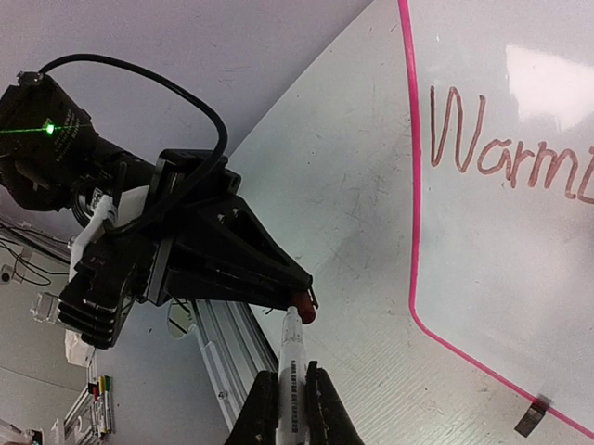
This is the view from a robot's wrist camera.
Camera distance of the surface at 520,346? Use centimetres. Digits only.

16.4

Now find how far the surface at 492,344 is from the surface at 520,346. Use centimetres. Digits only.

2.4

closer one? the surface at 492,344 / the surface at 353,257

surface at 492,344

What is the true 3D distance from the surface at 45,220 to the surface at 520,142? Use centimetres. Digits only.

79.8

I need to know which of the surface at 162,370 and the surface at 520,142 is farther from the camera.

surface at 162,370

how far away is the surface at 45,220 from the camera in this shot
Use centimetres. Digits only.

57.6

